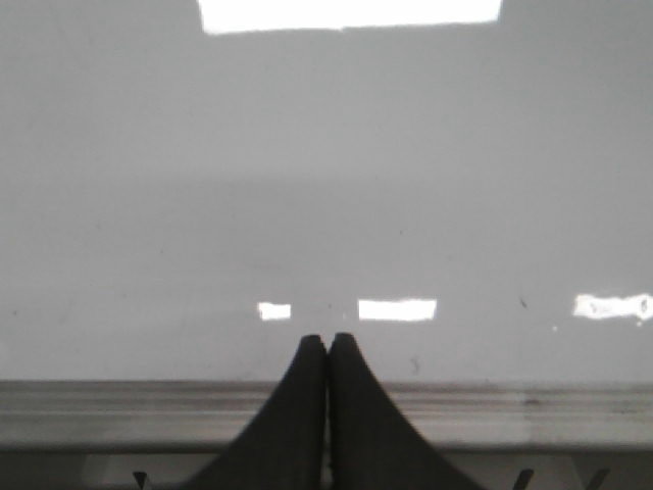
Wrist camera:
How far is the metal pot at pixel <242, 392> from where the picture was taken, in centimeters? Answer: I don't see the metal pot anywhere in the frame.
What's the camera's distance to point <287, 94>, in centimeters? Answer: about 17.0 cm
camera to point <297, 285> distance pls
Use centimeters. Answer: about 16.4 cm
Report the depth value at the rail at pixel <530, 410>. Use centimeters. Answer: about 16.1 cm
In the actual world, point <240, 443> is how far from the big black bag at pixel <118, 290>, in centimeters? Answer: I don't see any big black bag in this image.
